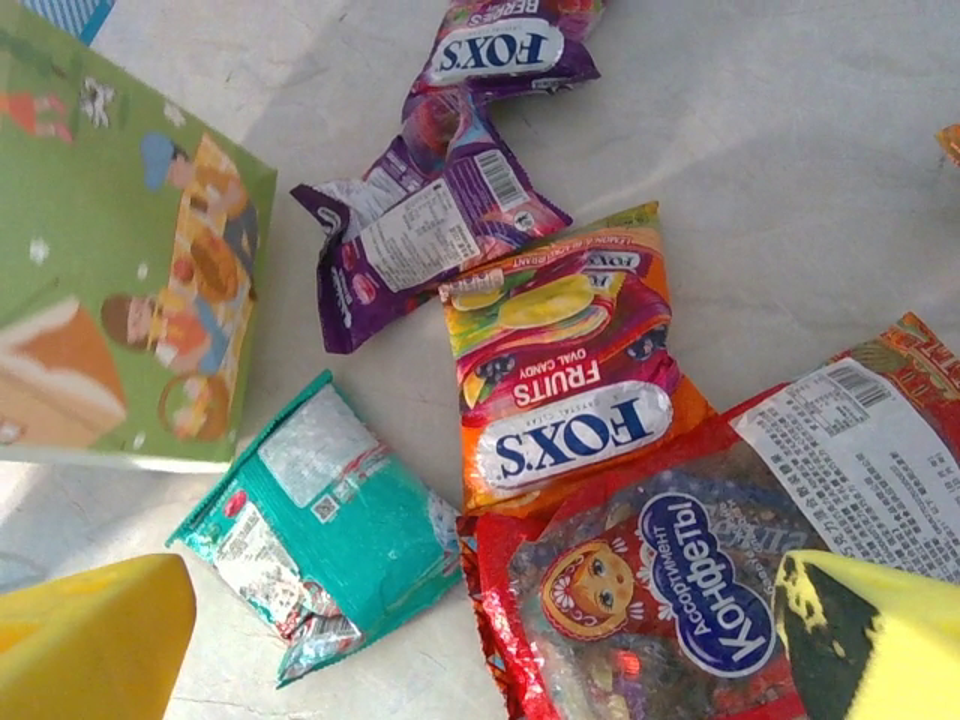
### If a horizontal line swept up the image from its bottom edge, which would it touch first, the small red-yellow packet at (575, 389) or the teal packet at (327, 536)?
the teal packet

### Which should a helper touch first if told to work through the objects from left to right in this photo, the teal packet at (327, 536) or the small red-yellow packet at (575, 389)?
the teal packet

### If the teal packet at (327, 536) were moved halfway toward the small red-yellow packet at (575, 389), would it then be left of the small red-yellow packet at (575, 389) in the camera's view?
yes

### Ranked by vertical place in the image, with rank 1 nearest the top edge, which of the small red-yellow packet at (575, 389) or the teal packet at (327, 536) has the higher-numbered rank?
the teal packet

